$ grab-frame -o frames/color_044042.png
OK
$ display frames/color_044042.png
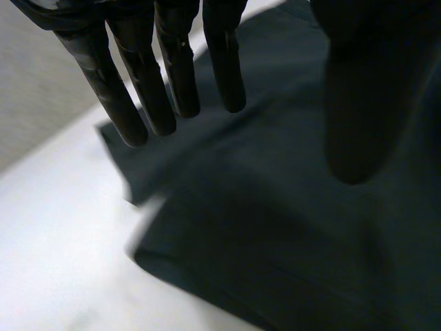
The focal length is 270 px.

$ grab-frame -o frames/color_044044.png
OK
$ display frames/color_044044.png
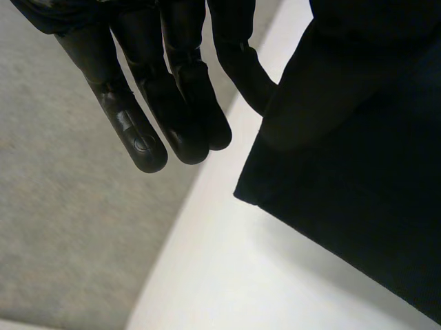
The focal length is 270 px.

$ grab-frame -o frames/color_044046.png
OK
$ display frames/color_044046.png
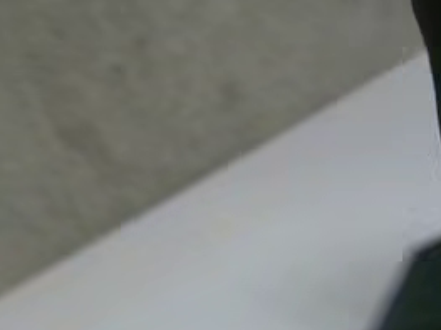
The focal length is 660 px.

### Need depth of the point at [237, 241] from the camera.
0.552 metres

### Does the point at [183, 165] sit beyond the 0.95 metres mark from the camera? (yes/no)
no

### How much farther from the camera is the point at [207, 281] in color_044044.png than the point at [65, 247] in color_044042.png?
0.094 metres

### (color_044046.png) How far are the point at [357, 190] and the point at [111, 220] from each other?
0.270 metres

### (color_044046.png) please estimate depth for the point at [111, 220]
0.698 metres

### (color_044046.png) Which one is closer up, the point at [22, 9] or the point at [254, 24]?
the point at [22, 9]

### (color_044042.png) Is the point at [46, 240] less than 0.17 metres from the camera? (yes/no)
no

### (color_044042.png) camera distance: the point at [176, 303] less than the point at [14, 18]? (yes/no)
yes

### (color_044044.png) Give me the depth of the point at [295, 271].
0.296 metres

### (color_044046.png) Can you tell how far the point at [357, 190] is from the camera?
0.557 metres

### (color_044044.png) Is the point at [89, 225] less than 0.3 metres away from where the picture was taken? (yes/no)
no

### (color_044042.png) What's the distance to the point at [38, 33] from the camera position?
0.588 metres

